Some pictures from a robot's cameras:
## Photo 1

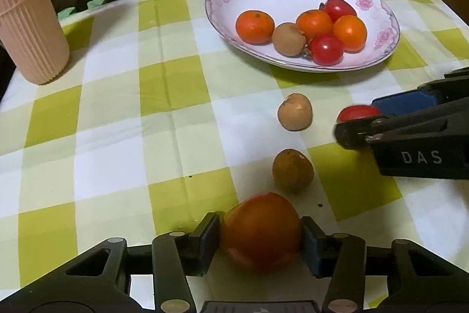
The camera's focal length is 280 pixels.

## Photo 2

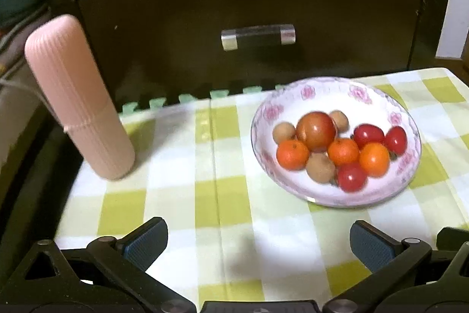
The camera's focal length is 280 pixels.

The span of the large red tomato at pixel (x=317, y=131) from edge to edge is 1.5 in.
